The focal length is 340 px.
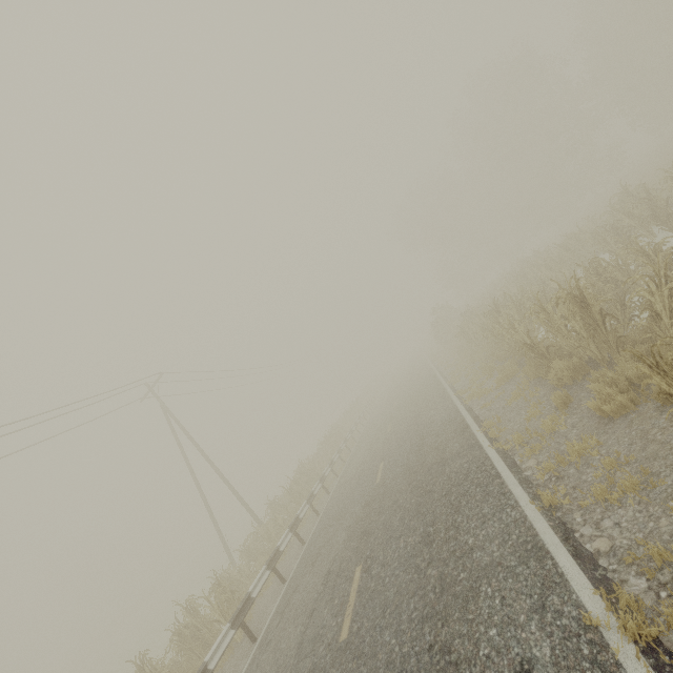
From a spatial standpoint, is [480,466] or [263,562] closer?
[480,466]

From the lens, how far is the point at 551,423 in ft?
21.1

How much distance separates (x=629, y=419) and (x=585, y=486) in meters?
1.37

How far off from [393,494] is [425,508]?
6.90 ft

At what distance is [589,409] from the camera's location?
6.10m

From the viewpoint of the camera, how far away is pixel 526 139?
32.3 metres

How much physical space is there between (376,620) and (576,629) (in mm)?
3121

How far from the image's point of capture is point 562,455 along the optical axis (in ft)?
17.9

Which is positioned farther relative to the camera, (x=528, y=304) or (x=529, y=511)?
(x=528, y=304)

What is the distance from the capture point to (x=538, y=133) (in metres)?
34.7

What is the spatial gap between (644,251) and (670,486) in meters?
6.77

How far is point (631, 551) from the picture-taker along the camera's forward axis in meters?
3.46

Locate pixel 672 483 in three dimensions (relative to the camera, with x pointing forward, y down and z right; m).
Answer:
(3.76, 1.64, 3.75)

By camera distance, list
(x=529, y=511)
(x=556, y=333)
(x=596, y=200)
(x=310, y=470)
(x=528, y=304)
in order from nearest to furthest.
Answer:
(x=529, y=511) → (x=556, y=333) → (x=528, y=304) → (x=310, y=470) → (x=596, y=200)

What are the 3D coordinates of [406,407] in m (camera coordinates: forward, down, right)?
(18.89, 3.98, 3.93)

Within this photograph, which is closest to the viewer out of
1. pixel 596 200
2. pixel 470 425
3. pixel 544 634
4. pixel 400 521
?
pixel 544 634

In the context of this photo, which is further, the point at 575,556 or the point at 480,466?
the point at 480,466

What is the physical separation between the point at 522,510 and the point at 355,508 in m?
6.68

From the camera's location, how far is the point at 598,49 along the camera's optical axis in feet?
101
